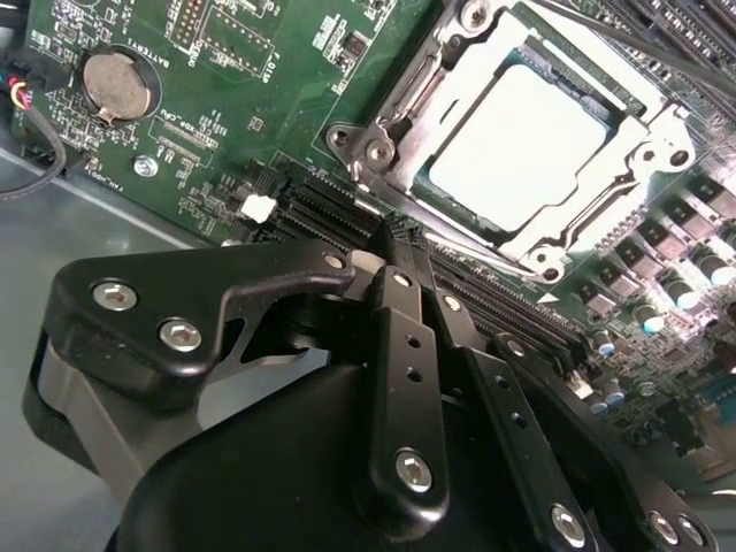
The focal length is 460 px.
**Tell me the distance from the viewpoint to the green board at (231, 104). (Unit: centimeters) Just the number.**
14.4

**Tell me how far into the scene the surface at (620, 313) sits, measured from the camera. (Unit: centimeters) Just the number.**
18.3

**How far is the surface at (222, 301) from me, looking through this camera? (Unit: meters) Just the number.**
0.080

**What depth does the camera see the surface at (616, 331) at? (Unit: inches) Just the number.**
7.4

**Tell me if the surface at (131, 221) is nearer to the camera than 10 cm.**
no

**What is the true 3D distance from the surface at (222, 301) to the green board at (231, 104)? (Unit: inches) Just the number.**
3.5

